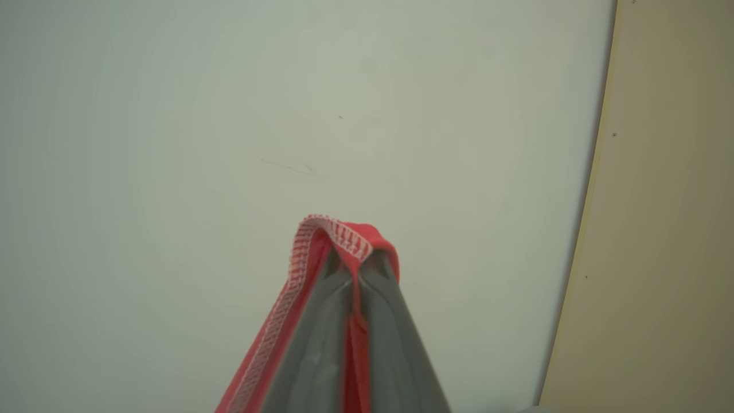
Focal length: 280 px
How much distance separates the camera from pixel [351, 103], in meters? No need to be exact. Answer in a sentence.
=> From the viewpoint of this photo, pixel [351, 103] is 0.42 m away.
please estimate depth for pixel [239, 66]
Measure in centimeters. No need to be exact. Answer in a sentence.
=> The distance between the lens and pixel [239, 66] is 37 cm.
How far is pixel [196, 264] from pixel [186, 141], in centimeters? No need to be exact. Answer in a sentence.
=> Taking depth into account, pixel [196, 264] and pixel [186, 141] are 17 cm apart.
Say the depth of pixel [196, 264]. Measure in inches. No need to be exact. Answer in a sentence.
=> From where the picture was taken, pixel [196, 264] is about 16 in away.
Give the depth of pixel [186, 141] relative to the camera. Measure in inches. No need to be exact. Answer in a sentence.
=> The camera is separated from pixel [186, 141] by 15 in.
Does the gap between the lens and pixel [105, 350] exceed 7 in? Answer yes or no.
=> yes
